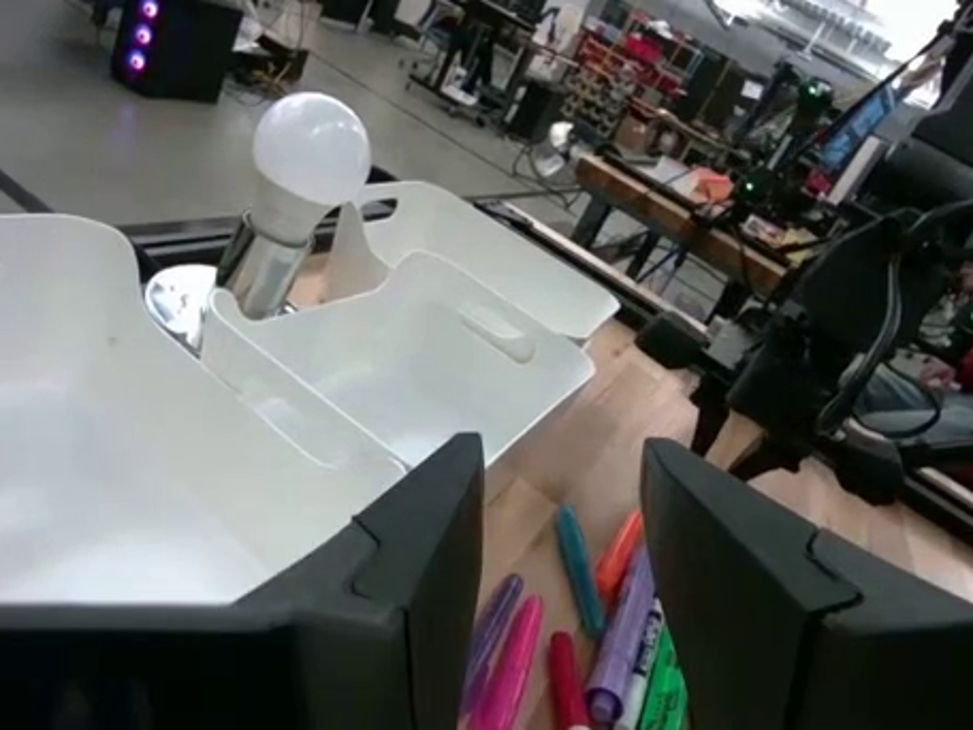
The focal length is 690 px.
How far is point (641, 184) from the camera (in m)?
1.602
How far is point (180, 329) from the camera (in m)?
0.345
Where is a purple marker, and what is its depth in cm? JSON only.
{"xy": [615, 664], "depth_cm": 31.1}
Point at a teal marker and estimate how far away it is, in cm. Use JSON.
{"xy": [566, 524], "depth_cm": 39.8}
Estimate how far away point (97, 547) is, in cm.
25.7
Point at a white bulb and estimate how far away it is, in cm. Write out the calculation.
Location: (310, 144)
Endpoints: (311, 94), (311, 229)
Size in pixels = 229 − 94 = 135 px
Actual size ≈ 6.5 cm
Depth = focal length × actual size / size in pixels = 690 × 6.5 / 135 = 33.2 cm
